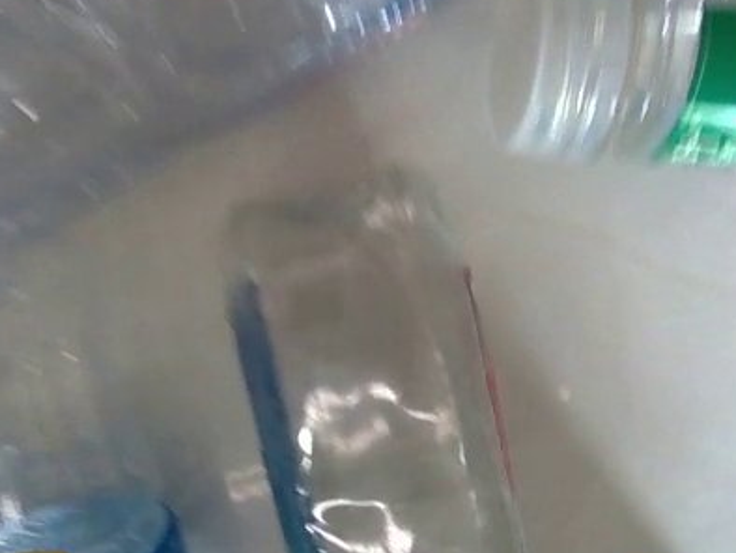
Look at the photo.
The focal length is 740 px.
Prompt: From the surface at (x=559, y=283), how far is the surface at (x=637, y=402)? Answer in a sentence.
Response: Between the surface at (x=559, y=283) and the surface at (x=637, y=402), the distance is 4.2 centimetres.

Prompt: From the surface at (x=505, y=200), how far is the surface at (x=611, y=86)? Answer in a sentence.
Response: Between the surface at (x=505, y=200) and the surface at (x=611, y=86), the distance is 5.1 centimetres.

Prompt: From the surface at (x=311, y=49), how far is the surface at (x=142, y=378)? Answer in a sentence.
Response: Between the surface at (x=311, y=49) and the surface at (x=142, y=378), the distance is 10.0 centimetres.

Prompt: which one closer to camera, the surface at (x=611, y=86) or the surface at (x=505, y=200)? Answer in a sentence.
Response: Of the surface at (x=611, y=86) and the surface at (x=505, y=200), the lower depth value goes to the surface at (x=611, y=86).

Prompt: What's the camera's distance to the surface at (x=142, y=378)? Answer in a sentence.
Response: The estimated depth of the surface at (x=142, y=378) from the camera is 19.2 centimetres.

